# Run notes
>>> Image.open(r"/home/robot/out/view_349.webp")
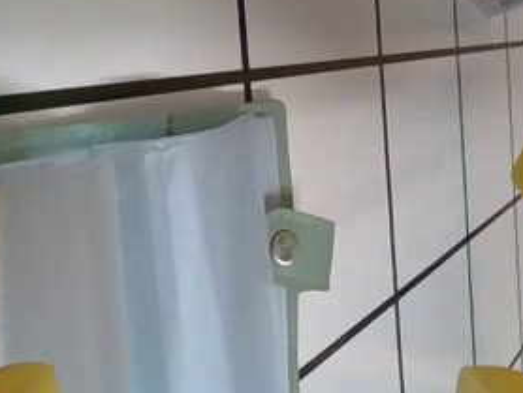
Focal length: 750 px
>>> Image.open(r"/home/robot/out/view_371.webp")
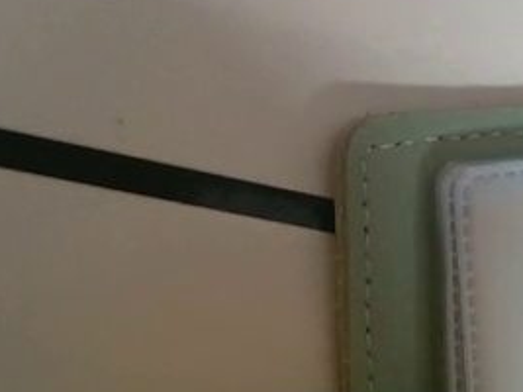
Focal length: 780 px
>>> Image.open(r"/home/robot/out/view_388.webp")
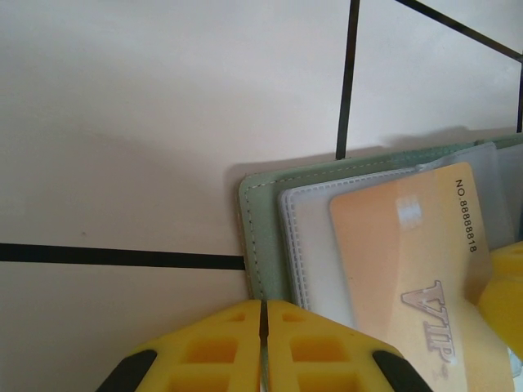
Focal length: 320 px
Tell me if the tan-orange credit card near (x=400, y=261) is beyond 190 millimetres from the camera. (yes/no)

no

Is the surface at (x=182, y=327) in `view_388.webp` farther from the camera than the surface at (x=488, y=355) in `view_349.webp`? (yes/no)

no

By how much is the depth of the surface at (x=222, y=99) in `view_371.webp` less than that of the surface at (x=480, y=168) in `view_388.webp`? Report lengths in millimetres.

31 millimetres

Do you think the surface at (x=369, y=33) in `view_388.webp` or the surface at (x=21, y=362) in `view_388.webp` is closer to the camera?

the surface at (x=21, y=362) in `view_388.webp`

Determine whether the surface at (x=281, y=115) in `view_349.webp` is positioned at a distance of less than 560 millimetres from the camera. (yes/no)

yes

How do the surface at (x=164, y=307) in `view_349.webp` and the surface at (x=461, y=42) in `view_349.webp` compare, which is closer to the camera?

the surface at (x=164, y=307) in `view_349.webp`

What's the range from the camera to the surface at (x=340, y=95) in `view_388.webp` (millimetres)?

108 millimetres

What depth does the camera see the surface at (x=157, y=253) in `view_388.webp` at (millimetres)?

84 millimetres

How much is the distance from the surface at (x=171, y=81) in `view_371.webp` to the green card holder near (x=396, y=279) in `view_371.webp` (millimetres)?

34 millimetres

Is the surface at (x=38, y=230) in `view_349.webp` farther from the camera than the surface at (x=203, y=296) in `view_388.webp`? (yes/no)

yes

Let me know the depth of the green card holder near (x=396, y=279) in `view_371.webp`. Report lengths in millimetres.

91 millimetres

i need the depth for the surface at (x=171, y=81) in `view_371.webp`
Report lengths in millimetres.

85 millimetres

